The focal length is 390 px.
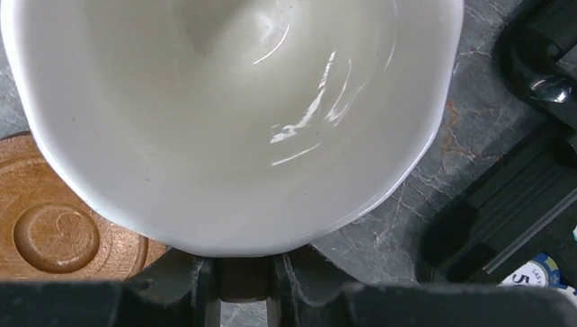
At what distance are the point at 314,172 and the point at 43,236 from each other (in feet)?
0.520

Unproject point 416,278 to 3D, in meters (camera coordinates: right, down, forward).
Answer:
(0.078, 0.071, 0.247)

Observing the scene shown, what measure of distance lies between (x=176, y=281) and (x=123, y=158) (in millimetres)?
30

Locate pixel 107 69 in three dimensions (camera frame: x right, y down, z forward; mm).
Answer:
(-41, -21, 85)

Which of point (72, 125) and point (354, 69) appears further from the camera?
point (354, 69)

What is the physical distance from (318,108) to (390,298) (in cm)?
7.7

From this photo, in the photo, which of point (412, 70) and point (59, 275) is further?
point (59, 275)

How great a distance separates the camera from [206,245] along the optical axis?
8.7 centimetres

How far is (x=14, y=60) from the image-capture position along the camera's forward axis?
64 millimetres

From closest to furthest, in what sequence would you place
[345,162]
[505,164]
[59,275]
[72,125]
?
[72,125] → [345,162] → [59,275] → [505,164]

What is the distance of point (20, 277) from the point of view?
0.184 metres

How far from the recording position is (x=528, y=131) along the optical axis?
233 mm

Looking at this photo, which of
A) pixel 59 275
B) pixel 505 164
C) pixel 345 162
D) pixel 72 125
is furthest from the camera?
pixel 505 164

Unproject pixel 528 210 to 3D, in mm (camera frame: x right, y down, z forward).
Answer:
(112, 22, 193)

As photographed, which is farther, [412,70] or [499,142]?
[499,142]

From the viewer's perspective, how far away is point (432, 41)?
0.261 ft

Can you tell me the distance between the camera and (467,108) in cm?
22.0

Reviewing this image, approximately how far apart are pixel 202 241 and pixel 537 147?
0.650 feet

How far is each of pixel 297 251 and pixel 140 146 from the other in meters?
0.045

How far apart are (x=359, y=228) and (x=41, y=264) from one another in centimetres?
17.2

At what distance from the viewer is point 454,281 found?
0.193 meters

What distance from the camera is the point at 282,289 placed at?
2.84 inches

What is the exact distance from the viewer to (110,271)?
19.4 cm
